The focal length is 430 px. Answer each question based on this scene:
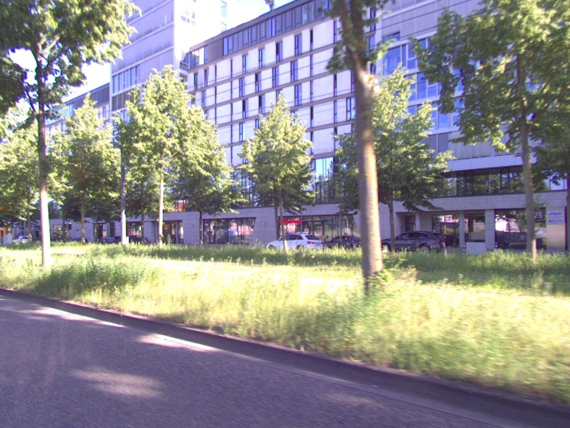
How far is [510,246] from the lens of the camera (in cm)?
1455

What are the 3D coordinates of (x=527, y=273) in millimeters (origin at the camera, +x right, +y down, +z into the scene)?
(6825, 1637, 12503)

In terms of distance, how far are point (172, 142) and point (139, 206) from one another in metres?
27.1

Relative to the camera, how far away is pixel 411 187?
2976cm

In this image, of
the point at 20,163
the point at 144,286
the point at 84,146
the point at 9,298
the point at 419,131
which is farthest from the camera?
the point at 20,163

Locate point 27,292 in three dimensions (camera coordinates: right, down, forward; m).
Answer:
(-5.73, 1.69, 9.19)

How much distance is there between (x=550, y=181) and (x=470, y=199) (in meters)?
13.1

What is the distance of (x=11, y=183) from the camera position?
128 ft

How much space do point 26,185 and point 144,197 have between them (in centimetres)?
1274

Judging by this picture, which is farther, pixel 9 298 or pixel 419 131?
pixel 419 131

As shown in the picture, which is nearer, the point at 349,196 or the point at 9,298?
the point at 9,298

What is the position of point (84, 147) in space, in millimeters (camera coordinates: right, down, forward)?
(-14816, -4775, 30990)

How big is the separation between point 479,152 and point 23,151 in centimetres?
3945

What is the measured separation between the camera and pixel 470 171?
130 feet

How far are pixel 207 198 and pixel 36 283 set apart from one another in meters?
31.4

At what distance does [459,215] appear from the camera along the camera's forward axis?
138 feet

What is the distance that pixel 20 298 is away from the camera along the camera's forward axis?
9.28m

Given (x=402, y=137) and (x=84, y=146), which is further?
(x=84, y=146)

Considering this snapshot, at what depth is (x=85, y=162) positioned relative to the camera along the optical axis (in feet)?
104

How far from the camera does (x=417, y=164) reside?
90.5ft

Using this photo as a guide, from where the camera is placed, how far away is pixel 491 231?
1518 inches

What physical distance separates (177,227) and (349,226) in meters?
30.3

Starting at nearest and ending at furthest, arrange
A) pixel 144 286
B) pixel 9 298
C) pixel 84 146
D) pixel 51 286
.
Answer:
pixel 144 286
pixel 51 286
pixel 9 298
pixel 84 146
